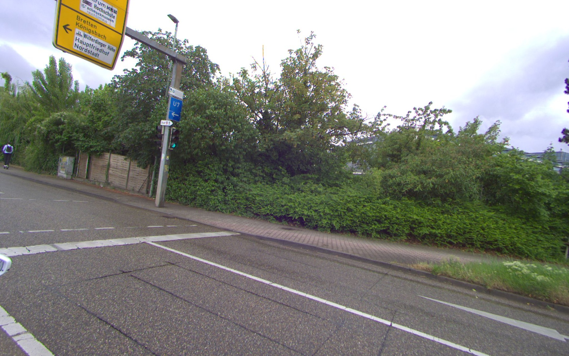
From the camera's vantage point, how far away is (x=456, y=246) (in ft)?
38.5

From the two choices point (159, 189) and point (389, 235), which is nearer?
point (389, 235)

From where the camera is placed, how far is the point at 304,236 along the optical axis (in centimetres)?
975

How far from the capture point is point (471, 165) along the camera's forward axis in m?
11.7

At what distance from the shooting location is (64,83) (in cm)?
2065

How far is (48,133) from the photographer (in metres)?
18.1

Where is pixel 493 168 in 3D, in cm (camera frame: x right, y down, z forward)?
(855, -70, 1204)

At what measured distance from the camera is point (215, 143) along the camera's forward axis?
12.1 meters

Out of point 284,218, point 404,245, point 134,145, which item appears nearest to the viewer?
point 404,245

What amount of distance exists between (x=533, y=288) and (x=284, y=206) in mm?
8199

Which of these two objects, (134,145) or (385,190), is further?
(134,145)

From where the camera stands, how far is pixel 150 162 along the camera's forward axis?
14.6m

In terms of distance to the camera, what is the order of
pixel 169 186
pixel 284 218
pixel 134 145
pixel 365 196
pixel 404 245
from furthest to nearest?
pixel 134 145 → pixel 169 186 → pixel 284 218 → pixel 365 196 → pixel 404 245

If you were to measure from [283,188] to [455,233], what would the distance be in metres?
7.11

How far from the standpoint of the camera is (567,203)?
1205 cm

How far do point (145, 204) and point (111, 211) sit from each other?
3.01 metres

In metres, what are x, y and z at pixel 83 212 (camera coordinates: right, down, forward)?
(-6.20, 0.79, 8.94)

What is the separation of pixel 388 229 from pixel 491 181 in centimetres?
494

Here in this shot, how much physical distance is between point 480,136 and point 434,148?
2998 millimetres

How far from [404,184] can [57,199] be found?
523 inches

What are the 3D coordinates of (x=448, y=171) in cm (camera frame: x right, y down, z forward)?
(625, -52, 1124)

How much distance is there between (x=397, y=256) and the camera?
8.09 m

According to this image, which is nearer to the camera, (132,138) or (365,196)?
(365,196)
